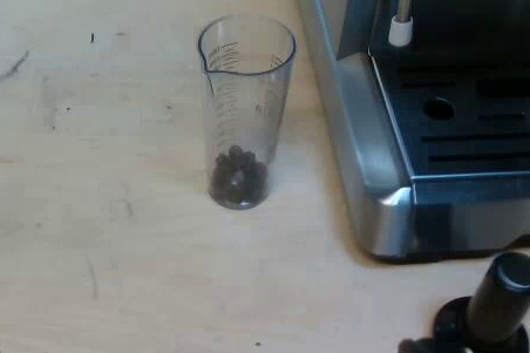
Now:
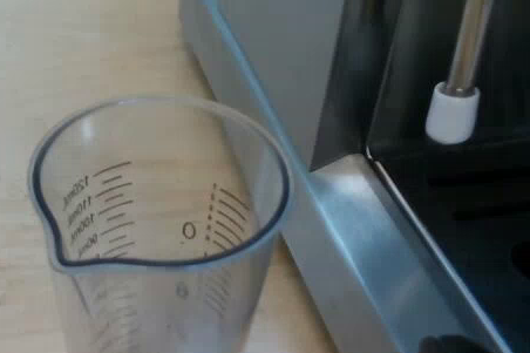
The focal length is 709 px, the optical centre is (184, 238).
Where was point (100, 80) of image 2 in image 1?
[237, 5]
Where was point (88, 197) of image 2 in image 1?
[218, 57]
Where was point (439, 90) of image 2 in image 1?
[393, 20]
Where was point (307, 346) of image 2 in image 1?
[327, 155]
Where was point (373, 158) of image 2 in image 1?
[370, 55]
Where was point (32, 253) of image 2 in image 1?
[189, 99]
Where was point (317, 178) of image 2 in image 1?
[340, 63]
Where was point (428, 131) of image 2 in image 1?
[389, 40]
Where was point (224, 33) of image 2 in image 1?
out of view
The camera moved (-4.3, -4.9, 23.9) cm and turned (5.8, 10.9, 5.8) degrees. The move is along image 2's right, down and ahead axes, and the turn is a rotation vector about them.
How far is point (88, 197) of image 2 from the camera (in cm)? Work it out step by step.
Match in image 1: (218, 57)
Lens distortion: small
With the camera's turn undone = (218, 57) rotated by (-5.8, -10.9, -5.8) degrees = (68, 135)
Parallax in y = 135 - 197 = -62 px
Pixels from centre = 135 - 238 = -103 px
Depth = (focal length × move down - pixels from centre × move ahead) / parallax = (709 × (-4.9) - (-103) × 23.9) / (-62) = (-3474.1 - (-2461.7)) / (-62) = -1012.4 / (-62) = 16.3 cm
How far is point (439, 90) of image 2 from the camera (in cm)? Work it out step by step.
Match in image 1: (393, 20)
Lens distortion: small
With the camera's turn undone = (393, 20) rotated by (-5.8, -10.9, -5.8) degrees = (231, 90)
Parallax in x = 231 - 439 = -208 px
Pixels from centre = 231 - 184 = 47 px
Depth = (focal length × move right - pixels from centre × move ahead) / parallax = (709 × (-4.3) - 47 × 23.9) / (-208) = (-3048.7 - 1123.3) / (-208) = -4172 / (-208) = 20.1 cm
